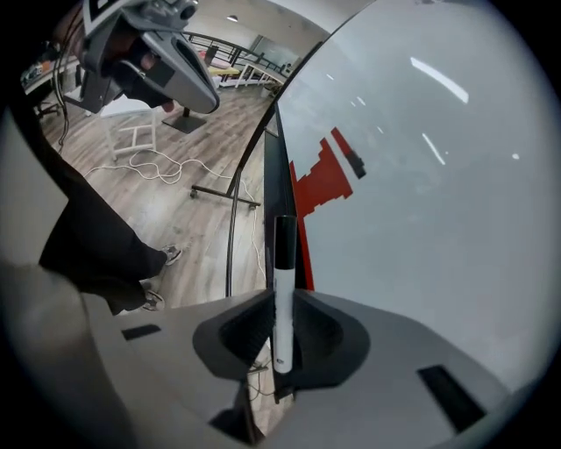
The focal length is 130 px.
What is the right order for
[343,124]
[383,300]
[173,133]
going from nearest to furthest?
[383,300] → [343,124] → [173,133]

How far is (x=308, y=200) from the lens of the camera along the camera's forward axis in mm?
173

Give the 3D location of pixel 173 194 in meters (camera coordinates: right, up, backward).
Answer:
(-0.880, 0.248, -0.885)

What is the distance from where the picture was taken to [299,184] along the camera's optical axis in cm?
19.9

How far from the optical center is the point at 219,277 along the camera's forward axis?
0.85m

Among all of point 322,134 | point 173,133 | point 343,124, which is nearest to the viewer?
point 343,124

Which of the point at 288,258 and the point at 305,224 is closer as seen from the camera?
the point at 288,258

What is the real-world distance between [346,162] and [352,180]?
0.03 m

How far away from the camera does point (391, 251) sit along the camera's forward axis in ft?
0.26

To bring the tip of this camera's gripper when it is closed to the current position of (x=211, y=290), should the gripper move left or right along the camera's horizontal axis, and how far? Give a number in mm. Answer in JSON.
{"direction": "left", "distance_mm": 474}

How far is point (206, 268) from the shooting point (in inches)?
32.53

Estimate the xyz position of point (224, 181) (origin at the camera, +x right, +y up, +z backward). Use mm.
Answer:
(-562, 427, -1200)

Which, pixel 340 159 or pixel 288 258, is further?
pixel 340 159

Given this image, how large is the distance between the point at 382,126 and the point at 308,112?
19.1 centimetres

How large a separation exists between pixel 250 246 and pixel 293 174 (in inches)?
37.45

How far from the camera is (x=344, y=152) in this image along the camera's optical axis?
135 millimetres

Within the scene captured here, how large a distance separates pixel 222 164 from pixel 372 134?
1465 mm

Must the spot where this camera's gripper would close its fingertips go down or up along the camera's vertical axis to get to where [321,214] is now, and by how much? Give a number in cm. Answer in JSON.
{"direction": "up", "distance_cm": 6.5}

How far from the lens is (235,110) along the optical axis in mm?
1860

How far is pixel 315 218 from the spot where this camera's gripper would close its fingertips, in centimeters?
9.1

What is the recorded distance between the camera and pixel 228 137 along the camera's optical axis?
1476mm

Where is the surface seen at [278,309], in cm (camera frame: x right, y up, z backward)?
(-0.3, -7.2, -10.1)

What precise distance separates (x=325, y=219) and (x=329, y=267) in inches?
2.01

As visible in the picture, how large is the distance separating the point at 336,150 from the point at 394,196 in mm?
96

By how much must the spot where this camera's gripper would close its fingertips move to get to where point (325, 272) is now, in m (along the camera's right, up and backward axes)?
(0.051, 0.004, -0.021)

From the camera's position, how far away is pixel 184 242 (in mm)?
810
